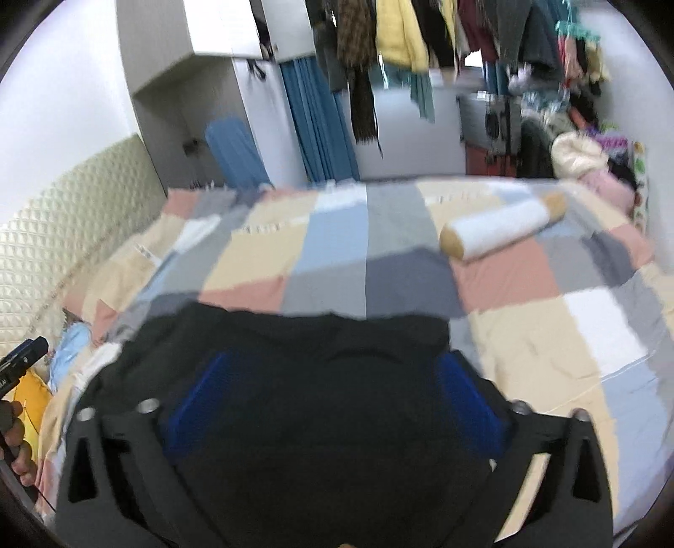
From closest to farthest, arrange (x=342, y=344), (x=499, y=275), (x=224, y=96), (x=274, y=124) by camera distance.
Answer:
(x=342, y=344), (x=499, y=275), (x=224, y=96), (x=274, y=124)

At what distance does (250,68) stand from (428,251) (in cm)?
151.8

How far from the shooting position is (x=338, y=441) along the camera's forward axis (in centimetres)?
16.6

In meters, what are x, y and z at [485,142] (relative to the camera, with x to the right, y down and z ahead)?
(1.059, -0.940, 1.401)

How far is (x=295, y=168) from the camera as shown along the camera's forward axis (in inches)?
74.10

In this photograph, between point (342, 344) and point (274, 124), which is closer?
point (342, 344)

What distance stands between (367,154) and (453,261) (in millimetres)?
1944

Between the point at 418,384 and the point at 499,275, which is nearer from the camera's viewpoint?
the point at 418,384

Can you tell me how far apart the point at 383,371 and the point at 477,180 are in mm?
803

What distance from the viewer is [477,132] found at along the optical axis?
1471mm

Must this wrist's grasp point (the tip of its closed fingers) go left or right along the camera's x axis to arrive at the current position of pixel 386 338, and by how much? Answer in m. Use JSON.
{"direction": "right", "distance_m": 0.054}

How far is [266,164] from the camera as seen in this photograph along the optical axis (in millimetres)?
1432

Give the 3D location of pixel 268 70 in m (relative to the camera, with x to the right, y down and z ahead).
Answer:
(-0.451, -1.442, 1.344)

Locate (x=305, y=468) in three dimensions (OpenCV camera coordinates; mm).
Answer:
(-21, 139, 151)

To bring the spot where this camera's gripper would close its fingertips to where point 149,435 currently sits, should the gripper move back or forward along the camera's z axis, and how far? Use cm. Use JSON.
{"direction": "back", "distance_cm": 7.7}

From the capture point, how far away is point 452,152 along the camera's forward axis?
76.20 inches

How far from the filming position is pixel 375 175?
7.264ft

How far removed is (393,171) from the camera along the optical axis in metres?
2.16

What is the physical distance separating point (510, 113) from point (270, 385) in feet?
6.26

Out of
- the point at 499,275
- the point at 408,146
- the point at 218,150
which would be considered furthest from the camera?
the point at 408,146

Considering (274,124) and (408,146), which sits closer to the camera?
(274,124)

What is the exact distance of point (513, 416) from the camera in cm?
6.0

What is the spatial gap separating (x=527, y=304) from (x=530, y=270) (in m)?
0.09

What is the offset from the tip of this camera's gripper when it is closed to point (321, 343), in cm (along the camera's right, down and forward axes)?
(-1.3, 2.8, 11.9)

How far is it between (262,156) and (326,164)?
0.80 m

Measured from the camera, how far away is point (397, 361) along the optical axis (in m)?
0.23

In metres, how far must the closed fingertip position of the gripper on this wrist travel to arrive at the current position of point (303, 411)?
0.09
